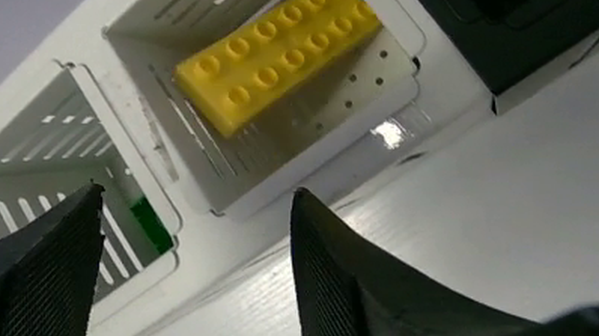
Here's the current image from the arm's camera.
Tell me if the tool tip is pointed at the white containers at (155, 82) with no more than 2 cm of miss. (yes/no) no
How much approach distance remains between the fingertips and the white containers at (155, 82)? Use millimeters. The white containers at (155, 82): 63 mm.
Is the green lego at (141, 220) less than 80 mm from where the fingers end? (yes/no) no
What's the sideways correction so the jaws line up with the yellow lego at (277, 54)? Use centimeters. Around 2.8 cm to the right.
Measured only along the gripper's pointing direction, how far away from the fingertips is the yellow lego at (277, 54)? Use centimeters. The yellow lego at (277, 54) is 8.7 cm ahead.
